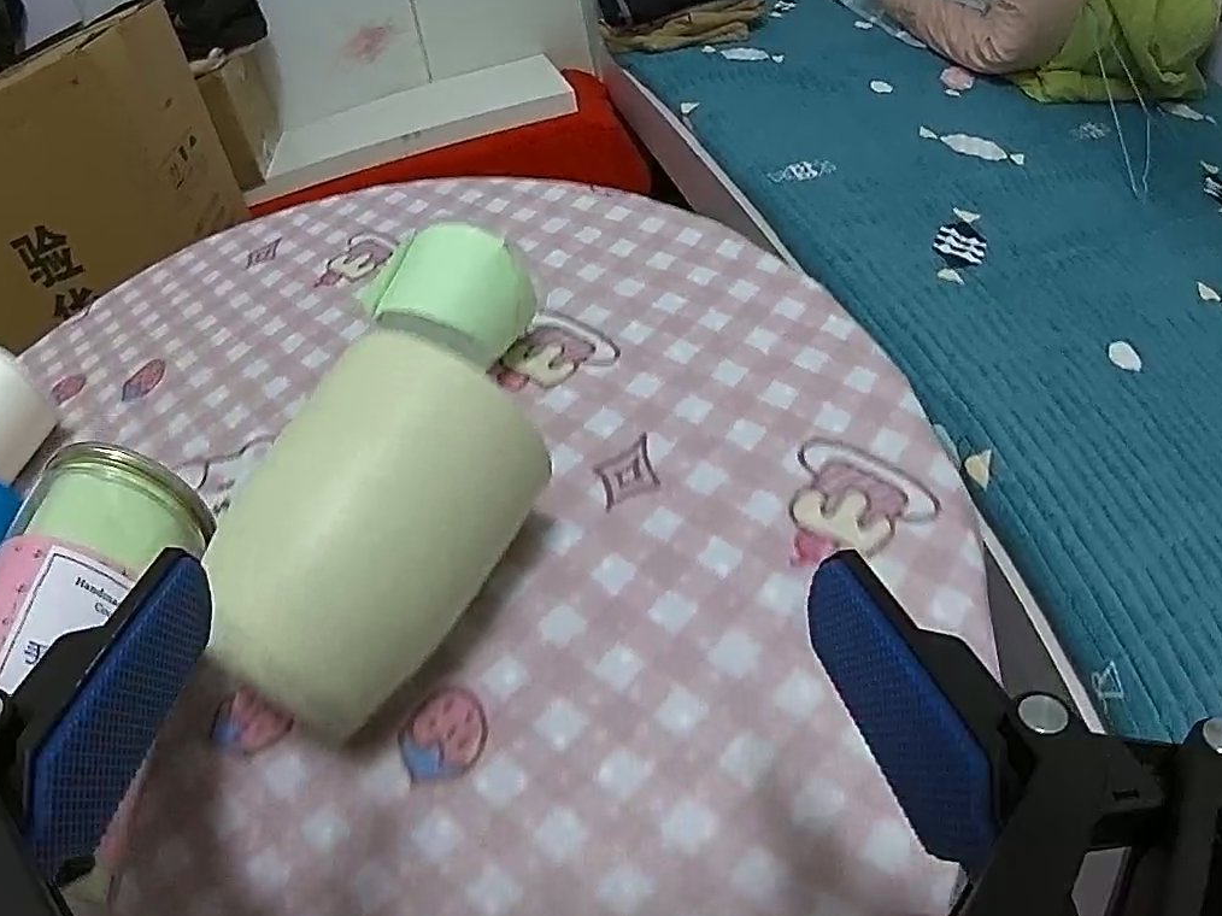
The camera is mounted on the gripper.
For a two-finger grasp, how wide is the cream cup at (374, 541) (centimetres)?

7cm.

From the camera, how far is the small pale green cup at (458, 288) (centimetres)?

28cm.

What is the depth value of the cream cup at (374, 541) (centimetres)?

18cm.

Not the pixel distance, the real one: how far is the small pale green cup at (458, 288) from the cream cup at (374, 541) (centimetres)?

13cm.

